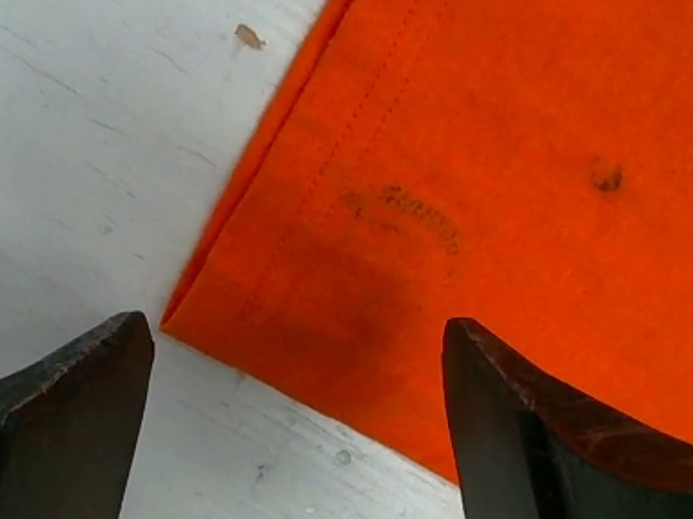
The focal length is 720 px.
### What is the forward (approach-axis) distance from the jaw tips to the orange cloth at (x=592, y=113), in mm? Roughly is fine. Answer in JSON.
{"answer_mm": 50}

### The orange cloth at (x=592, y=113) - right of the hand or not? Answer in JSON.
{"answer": true}

